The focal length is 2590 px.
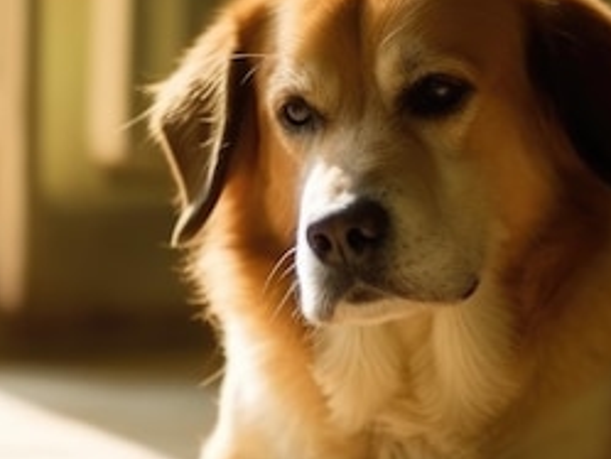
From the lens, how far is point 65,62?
15.0 ft

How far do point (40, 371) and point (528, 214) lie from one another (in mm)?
1915

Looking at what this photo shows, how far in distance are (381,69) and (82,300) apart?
235 cm

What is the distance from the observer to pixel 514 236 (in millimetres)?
2307

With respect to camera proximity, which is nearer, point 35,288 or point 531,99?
point 531,99

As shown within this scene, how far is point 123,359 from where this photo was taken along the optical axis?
4333 mm

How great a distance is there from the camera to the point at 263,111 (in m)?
2.40

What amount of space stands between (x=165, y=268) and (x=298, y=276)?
243 cm

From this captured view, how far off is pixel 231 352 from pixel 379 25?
38 cm

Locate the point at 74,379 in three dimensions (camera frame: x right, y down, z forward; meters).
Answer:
(-0.36, 0.23, 4.00)

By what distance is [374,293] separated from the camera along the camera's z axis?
2.19 m

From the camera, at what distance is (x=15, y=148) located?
4393 millimetres

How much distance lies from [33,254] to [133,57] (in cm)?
38

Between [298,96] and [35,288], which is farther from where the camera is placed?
[35,288]

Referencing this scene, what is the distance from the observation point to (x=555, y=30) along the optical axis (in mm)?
2336

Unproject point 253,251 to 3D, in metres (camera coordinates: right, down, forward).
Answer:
(-0.05, 0.02, 2.43)

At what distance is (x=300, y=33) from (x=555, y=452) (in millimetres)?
434

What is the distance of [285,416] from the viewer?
2.38 meters

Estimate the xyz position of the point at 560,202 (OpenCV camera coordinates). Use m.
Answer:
(0.23, -0.02, 2.34)

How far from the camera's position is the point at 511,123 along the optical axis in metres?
2.30
